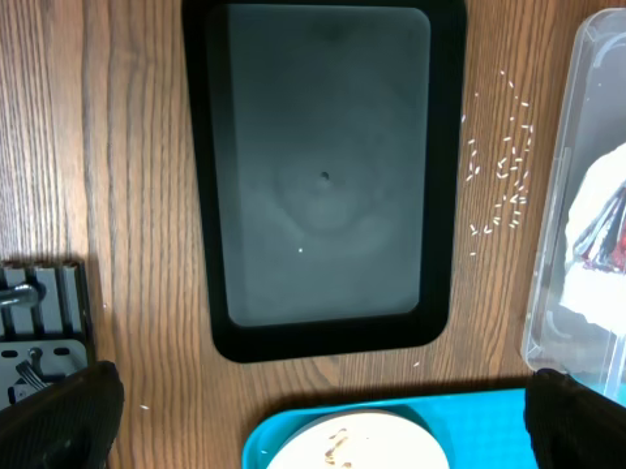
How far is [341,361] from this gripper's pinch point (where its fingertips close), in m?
0.298

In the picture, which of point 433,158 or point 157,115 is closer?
point 157,115

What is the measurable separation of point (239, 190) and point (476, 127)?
0.650ft

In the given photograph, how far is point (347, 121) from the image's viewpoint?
326mm

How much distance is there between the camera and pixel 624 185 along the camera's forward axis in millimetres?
334

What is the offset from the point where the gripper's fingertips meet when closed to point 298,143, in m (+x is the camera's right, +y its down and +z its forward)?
(-0.013, -0.103, 0.230)

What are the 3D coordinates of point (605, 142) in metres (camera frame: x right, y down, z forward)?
(0.250, -0.078, 0.350)

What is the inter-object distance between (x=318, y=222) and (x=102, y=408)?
0.863 feet

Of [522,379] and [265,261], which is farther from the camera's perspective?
[522,379]

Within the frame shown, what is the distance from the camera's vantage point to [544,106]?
344mm

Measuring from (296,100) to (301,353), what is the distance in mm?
204

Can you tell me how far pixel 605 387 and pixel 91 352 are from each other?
0.393 meters

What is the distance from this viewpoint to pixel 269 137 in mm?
321

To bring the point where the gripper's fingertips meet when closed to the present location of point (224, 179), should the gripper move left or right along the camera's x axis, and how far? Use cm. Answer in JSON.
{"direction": "left", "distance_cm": 6.9}

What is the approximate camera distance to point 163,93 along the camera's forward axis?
0.306m

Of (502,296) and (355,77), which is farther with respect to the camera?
(502,296)

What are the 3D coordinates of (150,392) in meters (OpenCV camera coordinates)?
(-0.138, 0.135, 0.364)

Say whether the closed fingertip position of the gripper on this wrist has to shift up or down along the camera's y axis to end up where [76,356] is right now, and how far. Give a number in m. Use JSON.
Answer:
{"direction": "down", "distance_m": 0.058}

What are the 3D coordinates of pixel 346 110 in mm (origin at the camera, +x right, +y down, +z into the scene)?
(26, -95, 324)

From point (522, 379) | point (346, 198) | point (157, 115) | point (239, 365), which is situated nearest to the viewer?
point (157, 115)

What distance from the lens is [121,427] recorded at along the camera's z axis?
0.368 metres

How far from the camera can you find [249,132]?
0.319m

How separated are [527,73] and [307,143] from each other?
0.188 meters

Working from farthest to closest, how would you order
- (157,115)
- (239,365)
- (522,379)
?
(522,379) > (239,365) > (157,115)

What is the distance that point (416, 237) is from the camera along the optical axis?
1.177 ft

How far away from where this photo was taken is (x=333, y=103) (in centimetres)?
32.1

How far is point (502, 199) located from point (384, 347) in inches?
6.45
